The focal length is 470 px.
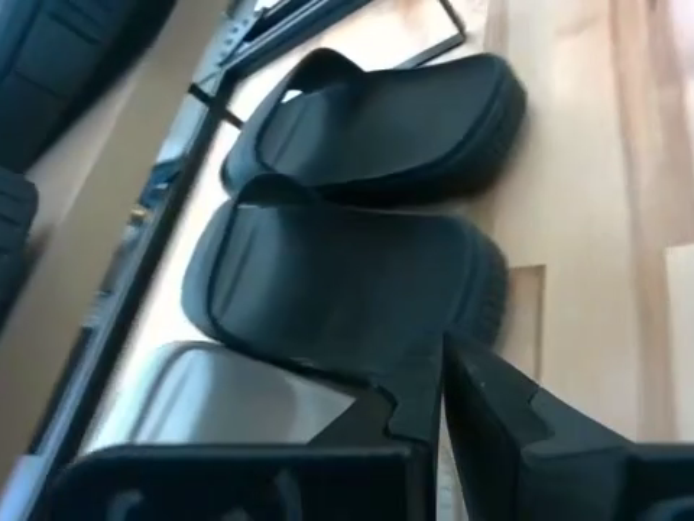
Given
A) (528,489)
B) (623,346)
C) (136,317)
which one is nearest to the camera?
(528,489)

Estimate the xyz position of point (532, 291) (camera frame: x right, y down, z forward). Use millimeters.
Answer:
(57, 10, 138)

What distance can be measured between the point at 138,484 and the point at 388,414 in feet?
0.115

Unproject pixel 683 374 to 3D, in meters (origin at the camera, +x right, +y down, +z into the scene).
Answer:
(0.079, 0.027, 0.102)

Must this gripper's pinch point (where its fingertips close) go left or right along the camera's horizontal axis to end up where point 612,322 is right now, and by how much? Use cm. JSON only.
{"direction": "right", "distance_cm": 4.9}

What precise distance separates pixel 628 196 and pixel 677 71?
46mm

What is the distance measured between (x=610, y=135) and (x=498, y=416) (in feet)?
0.389

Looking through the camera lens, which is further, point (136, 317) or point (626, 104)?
point (136, 317)

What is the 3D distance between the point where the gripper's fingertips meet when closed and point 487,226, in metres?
0.070

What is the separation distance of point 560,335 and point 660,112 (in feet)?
0.247

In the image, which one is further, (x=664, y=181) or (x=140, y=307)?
(x=140, y=307)

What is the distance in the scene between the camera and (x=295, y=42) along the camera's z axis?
0.370 m

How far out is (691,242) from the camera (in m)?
0.111

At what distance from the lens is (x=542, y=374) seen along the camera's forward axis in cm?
12.6

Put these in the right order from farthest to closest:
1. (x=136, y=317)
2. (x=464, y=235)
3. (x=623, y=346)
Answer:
(x=136, y=317) > (x=464, y=235) > (x=623, y=346)

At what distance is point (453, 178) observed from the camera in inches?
6.96

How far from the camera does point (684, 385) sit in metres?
0.101

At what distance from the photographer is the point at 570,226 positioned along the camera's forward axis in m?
0.138

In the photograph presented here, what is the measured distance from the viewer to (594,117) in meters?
0.149

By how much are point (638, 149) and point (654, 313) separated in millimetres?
52

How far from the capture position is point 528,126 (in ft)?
0.556

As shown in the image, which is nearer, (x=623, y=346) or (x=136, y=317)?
(x=623, y=346)

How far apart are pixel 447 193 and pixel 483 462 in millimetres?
130

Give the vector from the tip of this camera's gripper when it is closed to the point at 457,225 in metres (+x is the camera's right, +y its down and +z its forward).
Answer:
(0.017, -0.033, 0.053)

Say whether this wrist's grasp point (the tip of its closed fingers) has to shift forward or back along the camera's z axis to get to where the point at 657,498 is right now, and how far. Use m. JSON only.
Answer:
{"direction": "back", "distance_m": 0.075}

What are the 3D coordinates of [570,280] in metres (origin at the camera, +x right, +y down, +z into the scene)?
(0.065, 0.006, 0.131)

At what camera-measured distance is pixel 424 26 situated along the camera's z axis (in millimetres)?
253
